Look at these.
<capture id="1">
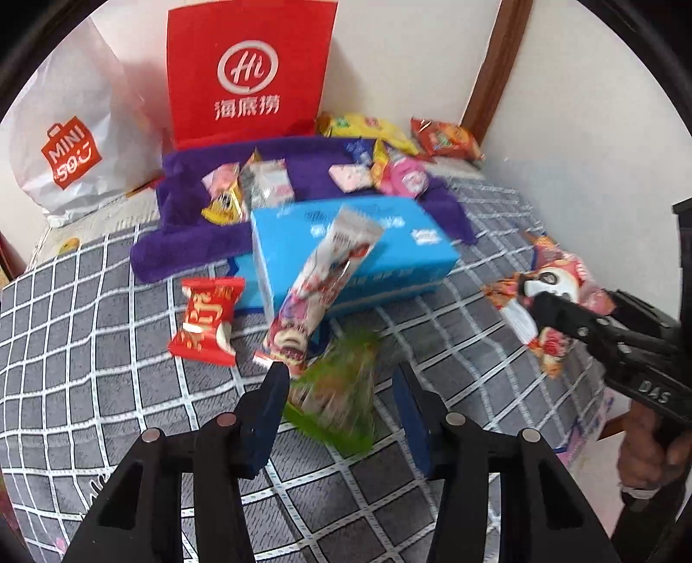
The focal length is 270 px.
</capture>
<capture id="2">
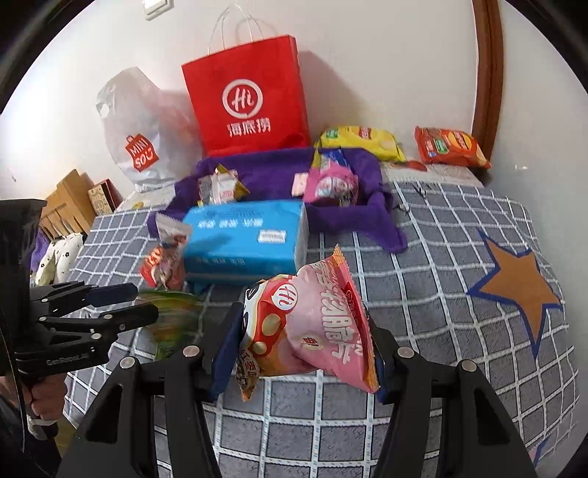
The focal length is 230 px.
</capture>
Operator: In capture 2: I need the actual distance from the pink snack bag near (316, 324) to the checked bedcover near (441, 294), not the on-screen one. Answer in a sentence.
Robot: The estimated distance from the checked bedcover near (441, 294) to the pink snack bag near (316, 324) is 18.3 cm.
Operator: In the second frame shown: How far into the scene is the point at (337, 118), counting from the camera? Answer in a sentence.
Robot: Along the camera's viewing axis, the point at (337, 118) is 47.8 cm out.
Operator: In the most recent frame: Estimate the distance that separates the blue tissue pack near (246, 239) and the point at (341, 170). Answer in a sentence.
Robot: The distance of the blue tissue pack near (246, 239) from the point at (341, 170) is about 15.1 cm.
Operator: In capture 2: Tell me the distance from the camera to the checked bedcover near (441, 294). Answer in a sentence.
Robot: From where the picture was taken, the checked bedcover near (441, 294) is about 20.1 cm away.
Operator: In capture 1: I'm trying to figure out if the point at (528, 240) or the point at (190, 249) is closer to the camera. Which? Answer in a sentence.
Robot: Looking at the point at (528, 240) and the point at (190, 249), what sits nearer the lens is the point at (190, 249).
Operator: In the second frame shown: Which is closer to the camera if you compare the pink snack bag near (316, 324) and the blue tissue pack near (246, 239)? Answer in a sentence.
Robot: Looking at the pink snack bag near (316, 324) and the blue tissue pack near (246, 239), what sits nearer the lens is the pink snack bag.
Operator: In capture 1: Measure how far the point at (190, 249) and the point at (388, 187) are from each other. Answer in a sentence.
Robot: Taking depth into account, the point at (190, 249) and the point at (388, 187) are 21.7 cm apart.
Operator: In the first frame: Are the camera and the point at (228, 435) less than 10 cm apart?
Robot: Yes
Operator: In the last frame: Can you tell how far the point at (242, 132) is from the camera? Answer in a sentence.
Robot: The z-distance from the camera to the point at (242, 132) is 42.0 cm.
